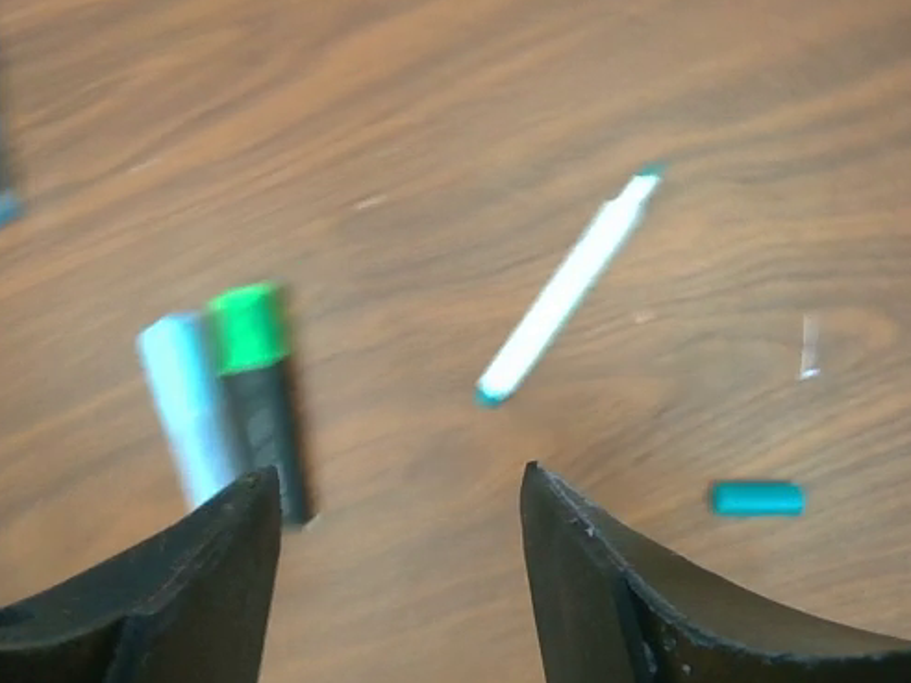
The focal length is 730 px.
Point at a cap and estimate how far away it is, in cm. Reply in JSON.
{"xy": [249, 313], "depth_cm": 30.2}
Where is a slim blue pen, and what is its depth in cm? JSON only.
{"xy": [178, 363], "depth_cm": 30.9}
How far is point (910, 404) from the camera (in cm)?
26.7
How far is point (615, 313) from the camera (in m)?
0.286
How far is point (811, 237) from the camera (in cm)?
26.8
